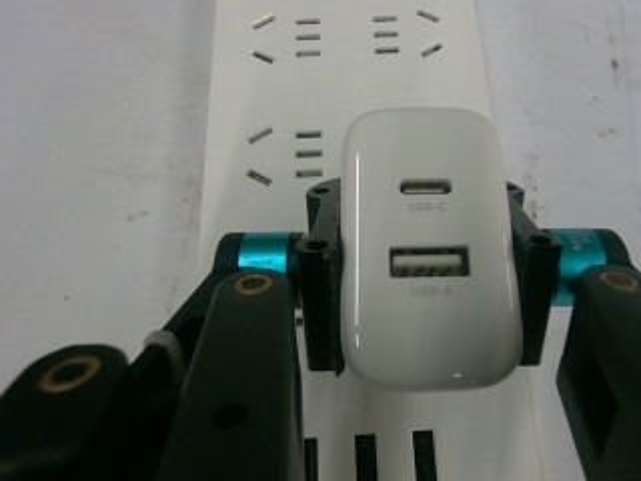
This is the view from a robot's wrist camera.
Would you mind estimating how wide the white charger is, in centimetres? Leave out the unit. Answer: 3.2
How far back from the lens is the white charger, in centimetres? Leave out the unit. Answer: 8.4
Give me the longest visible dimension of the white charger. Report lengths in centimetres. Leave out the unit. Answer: 5.9
